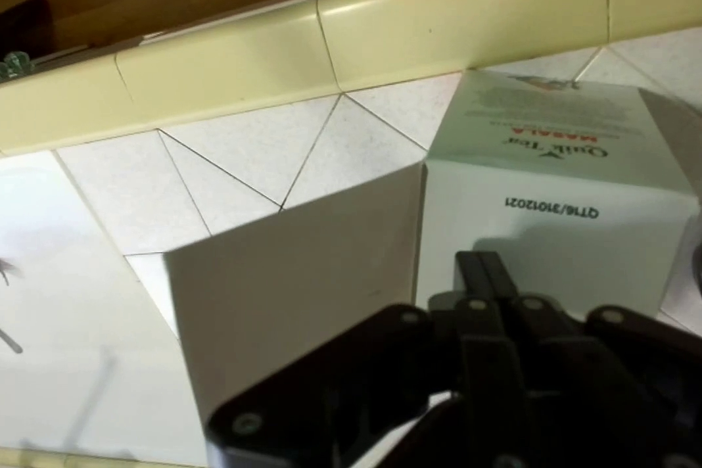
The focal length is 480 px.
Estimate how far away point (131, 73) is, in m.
0.332
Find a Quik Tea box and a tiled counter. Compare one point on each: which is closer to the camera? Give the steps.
Quik Tea box: at (557, 175), depth ≈ 16.6 cm
Tiled counter: at (370, 142), depth ≈ 32.2 cm
Compare the depths: 16.6 < 32.2
Closer: Quik Tea box
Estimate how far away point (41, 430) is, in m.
0.817
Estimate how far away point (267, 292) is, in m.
0.145
